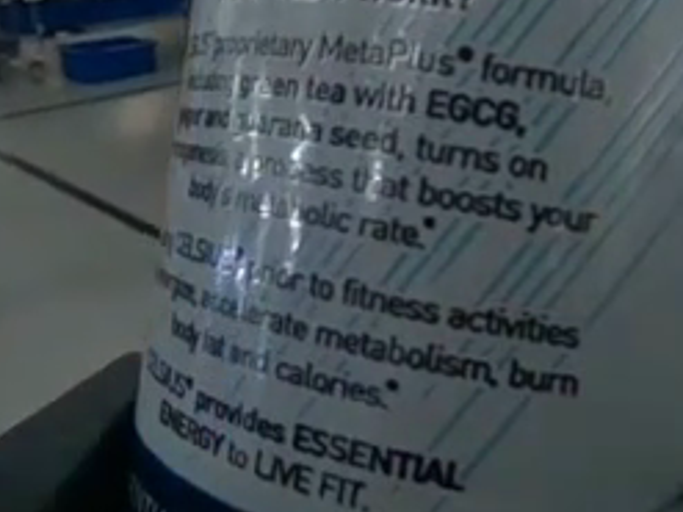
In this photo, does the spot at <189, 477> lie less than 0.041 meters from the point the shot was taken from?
Nope.
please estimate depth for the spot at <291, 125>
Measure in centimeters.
7
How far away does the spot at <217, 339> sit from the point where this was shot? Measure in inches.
3
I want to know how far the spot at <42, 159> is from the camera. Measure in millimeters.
4210
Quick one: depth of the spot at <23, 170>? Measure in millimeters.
4043
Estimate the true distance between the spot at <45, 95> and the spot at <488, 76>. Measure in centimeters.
544
